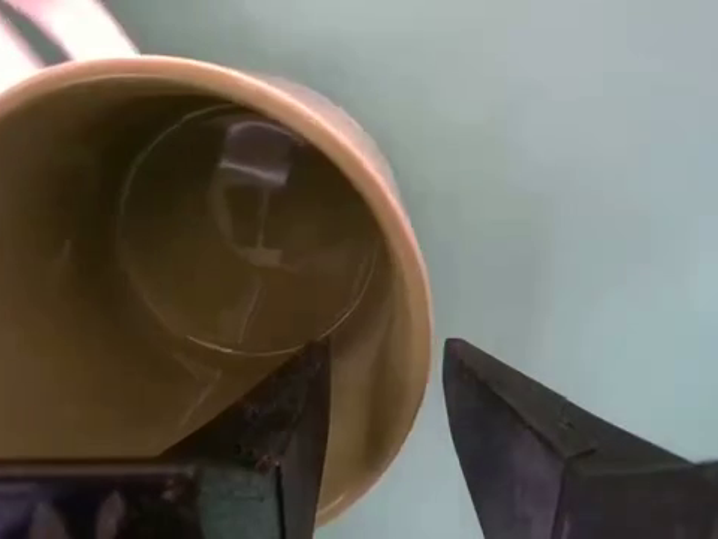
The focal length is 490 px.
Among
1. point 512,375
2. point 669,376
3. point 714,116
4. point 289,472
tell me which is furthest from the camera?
point 669,376

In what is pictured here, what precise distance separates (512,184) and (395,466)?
124mm

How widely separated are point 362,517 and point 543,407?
0.552 feet

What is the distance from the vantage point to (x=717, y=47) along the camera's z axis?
157 millimetres

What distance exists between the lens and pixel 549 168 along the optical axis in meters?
0.167

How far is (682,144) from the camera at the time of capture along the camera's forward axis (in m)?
0.166

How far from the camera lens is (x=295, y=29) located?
15.2 centimetres

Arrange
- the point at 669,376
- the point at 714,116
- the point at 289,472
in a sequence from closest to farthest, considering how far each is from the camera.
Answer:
the point at 289,472
the point at 714,116
the point at 669,376

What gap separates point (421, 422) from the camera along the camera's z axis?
19.8cm

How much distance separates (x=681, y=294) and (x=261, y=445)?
18.1 centimetres

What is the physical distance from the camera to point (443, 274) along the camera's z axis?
178 mm

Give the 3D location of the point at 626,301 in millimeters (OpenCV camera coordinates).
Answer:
(100, 12, 183)

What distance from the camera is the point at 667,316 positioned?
0.609 feet

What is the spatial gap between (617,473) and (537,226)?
0.133 metres

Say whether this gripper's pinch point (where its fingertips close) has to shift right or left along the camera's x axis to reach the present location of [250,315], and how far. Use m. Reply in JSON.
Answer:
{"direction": "left", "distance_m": 0.045}

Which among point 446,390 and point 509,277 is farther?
point 509,277

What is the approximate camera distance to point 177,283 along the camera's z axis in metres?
0.166

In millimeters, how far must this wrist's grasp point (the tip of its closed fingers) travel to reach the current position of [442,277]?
75

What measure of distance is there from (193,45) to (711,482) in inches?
6.48

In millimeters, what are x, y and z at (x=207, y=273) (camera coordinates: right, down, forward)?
(-54, 1, 169)

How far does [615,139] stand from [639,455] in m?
0.135

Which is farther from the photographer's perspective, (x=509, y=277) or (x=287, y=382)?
(x=509, y=277)

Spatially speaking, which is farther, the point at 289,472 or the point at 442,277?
the point at 442,277

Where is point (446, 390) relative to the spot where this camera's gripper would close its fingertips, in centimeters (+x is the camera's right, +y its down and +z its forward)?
(1.1, 0.5, -0.9)

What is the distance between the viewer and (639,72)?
0.159m

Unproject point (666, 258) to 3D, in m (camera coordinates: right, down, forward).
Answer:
(0.112, -0.004, 0.178)

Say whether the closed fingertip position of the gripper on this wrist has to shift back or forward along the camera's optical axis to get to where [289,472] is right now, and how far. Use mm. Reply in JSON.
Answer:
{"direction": "back", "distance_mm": 48}
